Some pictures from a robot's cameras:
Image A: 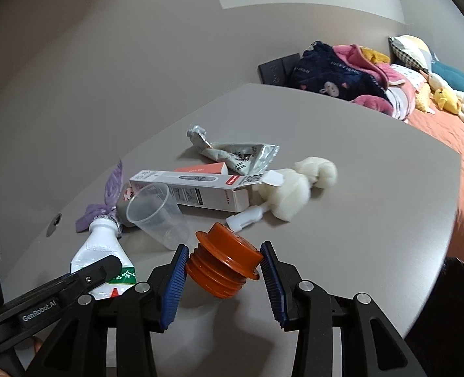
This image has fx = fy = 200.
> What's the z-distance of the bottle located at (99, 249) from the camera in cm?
14.3
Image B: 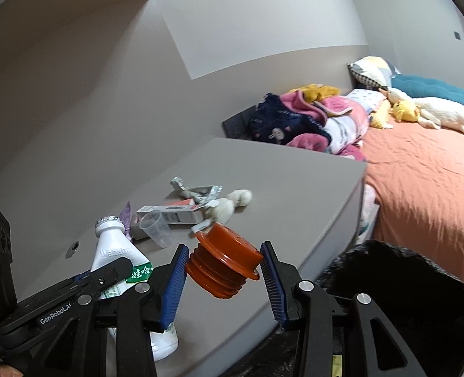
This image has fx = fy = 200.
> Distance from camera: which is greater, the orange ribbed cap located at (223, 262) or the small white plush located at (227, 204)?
small white plush
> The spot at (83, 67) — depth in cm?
35.0
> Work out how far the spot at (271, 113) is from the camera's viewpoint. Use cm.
64.9
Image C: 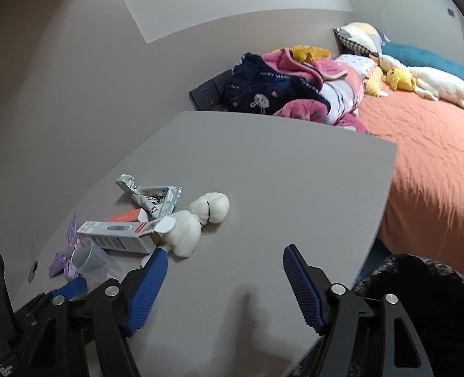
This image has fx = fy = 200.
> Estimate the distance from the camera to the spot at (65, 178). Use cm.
34.1
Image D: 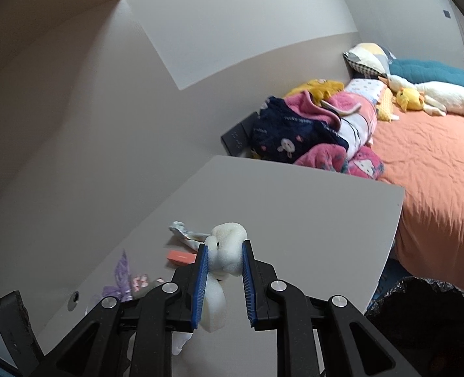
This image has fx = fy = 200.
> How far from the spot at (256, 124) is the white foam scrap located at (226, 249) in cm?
55.5
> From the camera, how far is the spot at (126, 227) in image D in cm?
46.0
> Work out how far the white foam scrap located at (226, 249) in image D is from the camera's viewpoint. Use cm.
11.9
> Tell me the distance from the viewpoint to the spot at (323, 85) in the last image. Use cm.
66.2
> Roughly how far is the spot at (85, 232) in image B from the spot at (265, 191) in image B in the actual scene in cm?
52.6
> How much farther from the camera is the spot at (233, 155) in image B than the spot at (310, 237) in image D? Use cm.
26.4
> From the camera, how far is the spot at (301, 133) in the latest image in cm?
50.8
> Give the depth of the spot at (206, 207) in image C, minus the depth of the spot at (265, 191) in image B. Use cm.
-15.8
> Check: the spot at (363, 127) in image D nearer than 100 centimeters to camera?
yes
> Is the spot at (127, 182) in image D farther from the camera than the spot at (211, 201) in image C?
yes
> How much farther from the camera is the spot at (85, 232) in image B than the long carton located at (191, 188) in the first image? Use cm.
28.9
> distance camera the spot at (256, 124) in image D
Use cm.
61.2
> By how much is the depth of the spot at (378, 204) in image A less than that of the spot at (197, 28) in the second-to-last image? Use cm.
29.0
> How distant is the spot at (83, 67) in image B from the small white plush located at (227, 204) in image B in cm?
52.3
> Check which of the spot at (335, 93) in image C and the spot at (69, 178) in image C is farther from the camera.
spot at (335, 93) in image C
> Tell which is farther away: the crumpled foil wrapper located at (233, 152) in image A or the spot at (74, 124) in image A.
spot at (74, 124) in image A
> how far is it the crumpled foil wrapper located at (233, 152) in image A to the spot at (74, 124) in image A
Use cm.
33.1
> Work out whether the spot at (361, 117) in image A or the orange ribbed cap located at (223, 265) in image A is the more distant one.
spot at (361, 117) in image A
